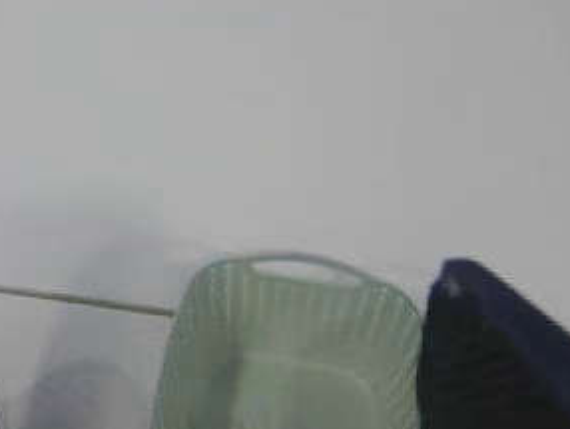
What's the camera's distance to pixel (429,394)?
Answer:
12.1 cm
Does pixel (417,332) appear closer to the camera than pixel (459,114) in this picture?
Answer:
yes
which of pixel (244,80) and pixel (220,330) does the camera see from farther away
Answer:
pixel (244,80)
